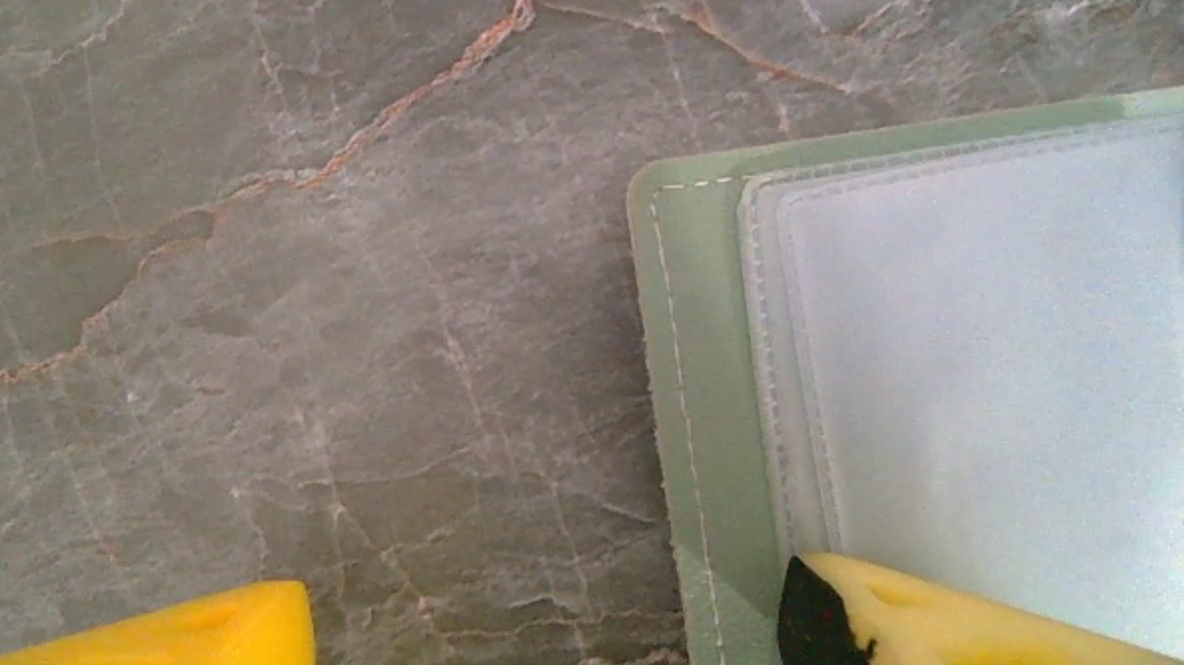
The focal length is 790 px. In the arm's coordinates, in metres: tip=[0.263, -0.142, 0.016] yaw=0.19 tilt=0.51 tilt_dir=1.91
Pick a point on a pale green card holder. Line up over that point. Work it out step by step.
Pale green card holder: at (685, 200)
Spot straight below the gripper: (551, 578)
Error right in the picture ≈ 0.017 m
Error up in the picture ≈ 0.049 m
Picture right, in the arm's axes = (cos(yaw), sin(yaw)) = (cos(0.19), sin(0.19)) = (0.982, 0.189)
Picture up, in the arm's axes = (-sin(yaw), cos(yaw)) = (-0.189, 0.982)
Move = error right · picture right + error up · picture up = 0.017 · (0.982, 0.189) + 0.049 · (-0.189, 0.982) = (0.007, 0.051) m
Goal = tip + move = (0.263, -0.142) + (0.007, 0.051) = (0.270, -0.091) m
Distance to move = √(0.007² + 0.051²) = 0.051 m
Lined up to begin with (within 0.02 m)? 0.051 ≥ 0.02, so no
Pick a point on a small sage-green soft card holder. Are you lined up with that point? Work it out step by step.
Small sage-green soft card holder: at (915, 326)
Spot straight below the gripper: (551, 578)
Error right in the picture ≈ 0.045 m
Error up in the picture ≈ 0.032 m
Picture right, in the arm's axes = (cos(yaw), sin(yaw)) = (cos(0.19), sin(0.19)) = (0.982, 0.189)
Picture up, in the arm's axes = (-sin(yaw), cos(yaw)) = (-0.189, 0.982)
Move = error right · picture right + error up · picture up = 0.045 · (0.982, 0.189) + 0.032 · (-0.189, 0.982) = (0.038, 0.040) m
Goal = tip + move = (0.263, -0.142) + (0.038, 0.040) = (0.301, -0.102) m
Distance to move = √(0.038² + 0.040²) = 0.055 m
Lined up (within 0.02 m)? 0.055 ≥ 0.02, so no
